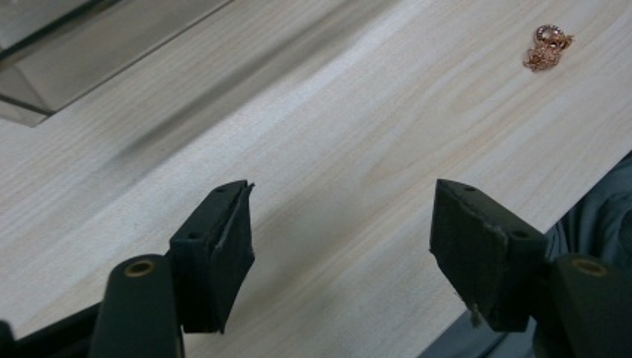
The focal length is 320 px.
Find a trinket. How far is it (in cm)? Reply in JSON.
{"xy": [547, 46], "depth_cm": 15.2}
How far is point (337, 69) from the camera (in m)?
0.14
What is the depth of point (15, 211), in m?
0.12
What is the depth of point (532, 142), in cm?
14.4
